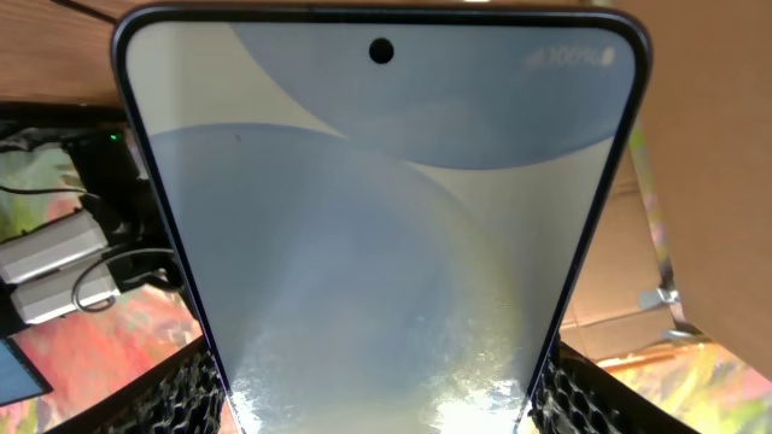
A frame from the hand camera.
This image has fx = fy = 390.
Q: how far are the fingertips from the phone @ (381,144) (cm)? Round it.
The gap from the gripper tips to the phone @ (381,144) is around 6 cm.
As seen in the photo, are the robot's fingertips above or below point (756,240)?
The robot's fingertips appear below point (756,240) in the photo.
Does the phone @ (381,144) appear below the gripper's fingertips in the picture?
No.
